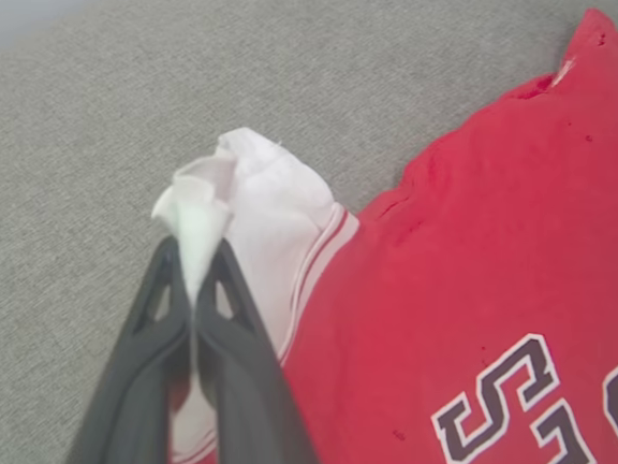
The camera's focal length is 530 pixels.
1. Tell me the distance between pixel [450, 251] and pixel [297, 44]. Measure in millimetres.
It's about 165 mm.
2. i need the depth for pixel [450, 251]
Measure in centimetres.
It's about 27.1 cm away.
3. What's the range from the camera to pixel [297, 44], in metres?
It's 0.339 m away.
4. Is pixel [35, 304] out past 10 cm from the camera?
Yep.
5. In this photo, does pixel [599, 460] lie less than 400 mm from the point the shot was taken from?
Yep.
